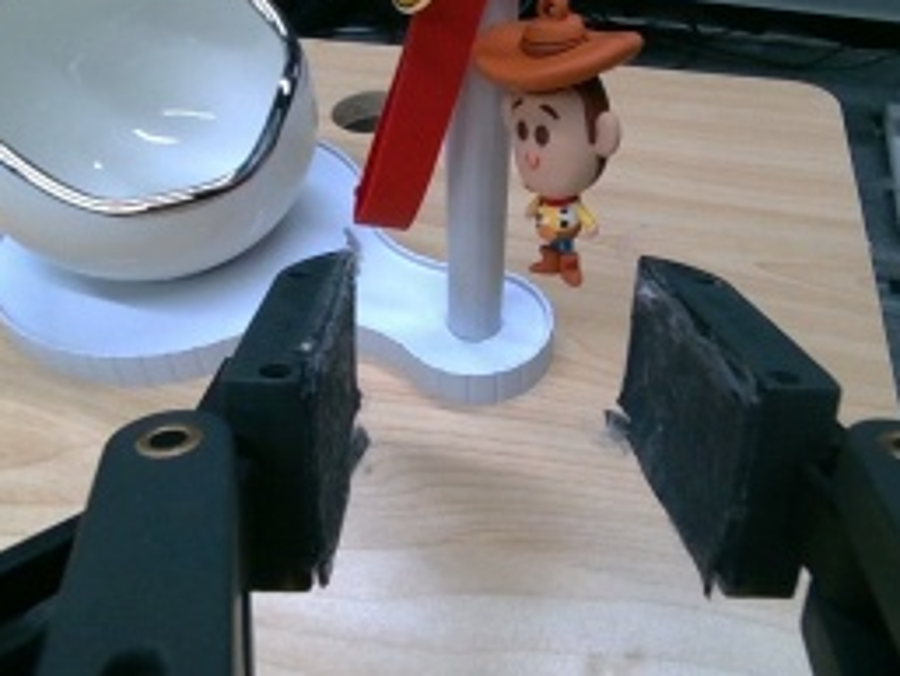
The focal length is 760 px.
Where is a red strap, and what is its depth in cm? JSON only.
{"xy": [442, 26], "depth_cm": 18.2}
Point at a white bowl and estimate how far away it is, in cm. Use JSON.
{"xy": [127, 106], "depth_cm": 33.2}
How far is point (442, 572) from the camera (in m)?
0.22
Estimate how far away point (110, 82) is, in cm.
32.6
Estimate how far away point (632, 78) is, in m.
0.45
